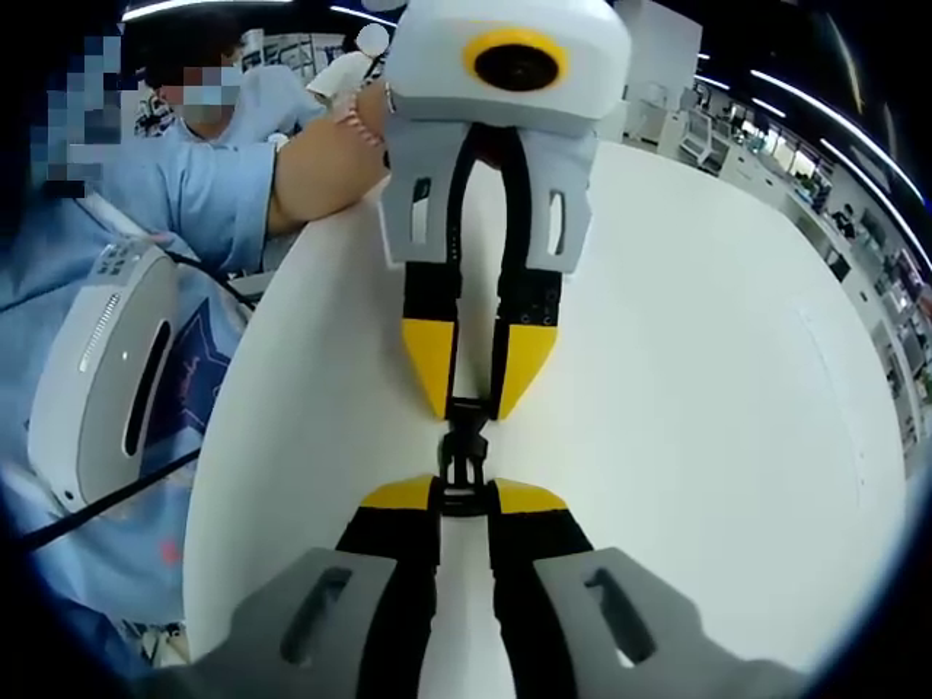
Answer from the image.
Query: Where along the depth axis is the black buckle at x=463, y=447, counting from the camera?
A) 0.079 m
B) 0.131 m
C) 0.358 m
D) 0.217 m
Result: B)
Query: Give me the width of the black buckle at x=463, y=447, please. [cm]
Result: 2.1 cm.
